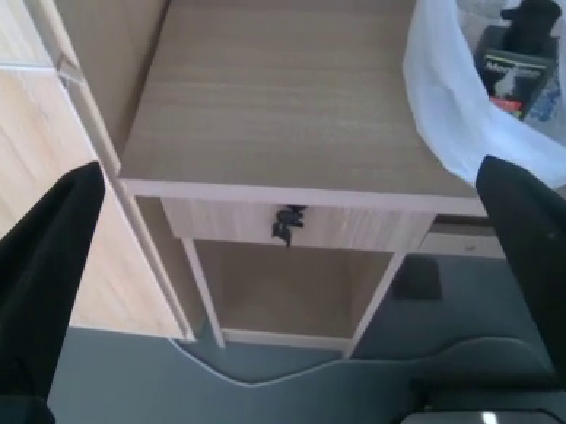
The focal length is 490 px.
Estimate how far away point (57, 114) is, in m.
0.457
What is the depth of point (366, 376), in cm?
106.2
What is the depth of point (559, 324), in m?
0.097
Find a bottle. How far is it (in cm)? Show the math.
Location: (517, 48)
Edge pixels: (486, 30), (554, 71)
Size in the image = sqrt((554 - 486)**2 + (71 - 30)**2) = 79 px
Actual size ~ 6.6 cm
Depth = focal length * actual size / size in the image = 490 * 6.6 / 79 = 40.9 cm
